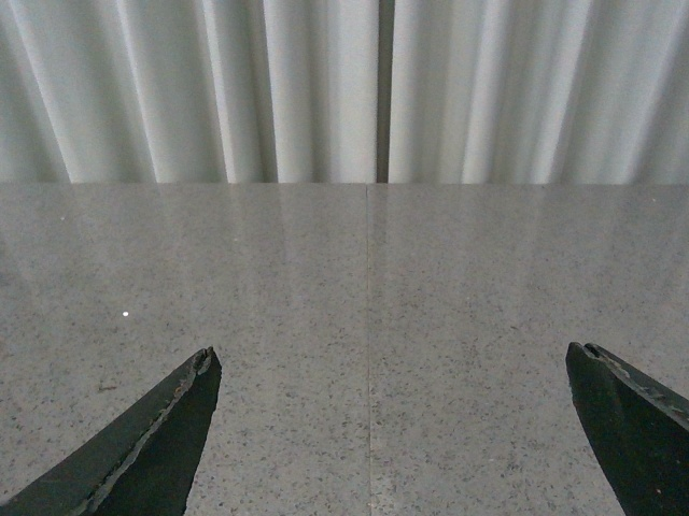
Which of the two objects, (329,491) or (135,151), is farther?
(135,151)

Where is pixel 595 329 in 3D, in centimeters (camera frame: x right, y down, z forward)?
(22.0, 5.8, 37.3)

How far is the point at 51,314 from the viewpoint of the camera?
1.265ft

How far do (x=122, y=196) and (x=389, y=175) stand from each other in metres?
0.41

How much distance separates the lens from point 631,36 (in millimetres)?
594

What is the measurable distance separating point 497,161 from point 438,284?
13.78 inches

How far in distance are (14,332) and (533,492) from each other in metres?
0.41

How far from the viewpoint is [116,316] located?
15.08 inches

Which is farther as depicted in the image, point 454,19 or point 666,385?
point 454,19

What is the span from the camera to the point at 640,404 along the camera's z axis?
0.08m

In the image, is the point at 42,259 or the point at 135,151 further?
the point at 135,151

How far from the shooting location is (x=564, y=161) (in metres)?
0.69

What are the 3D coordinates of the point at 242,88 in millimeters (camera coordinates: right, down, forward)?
(-154, -264, 644)

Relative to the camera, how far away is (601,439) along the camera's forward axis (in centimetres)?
8.8

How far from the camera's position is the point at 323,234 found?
52.6cm

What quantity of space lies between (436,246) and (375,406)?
0.25 meters

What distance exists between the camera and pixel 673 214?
23.30 inches

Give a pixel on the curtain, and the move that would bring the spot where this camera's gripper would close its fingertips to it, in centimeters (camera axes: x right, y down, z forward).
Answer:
(324, 87), offset (-3.9, -29.0, 55.0)
